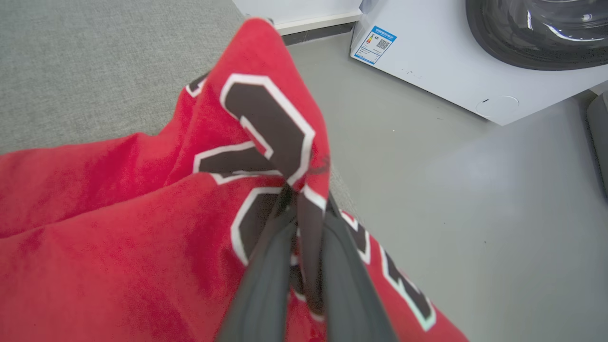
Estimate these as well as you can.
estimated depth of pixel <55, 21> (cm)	15.0
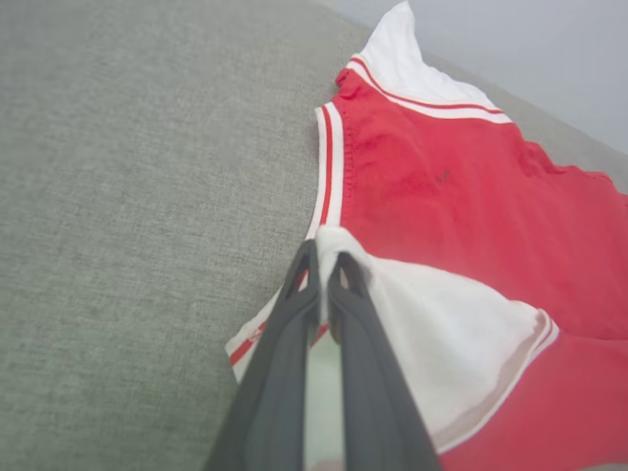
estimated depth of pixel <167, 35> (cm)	21.5
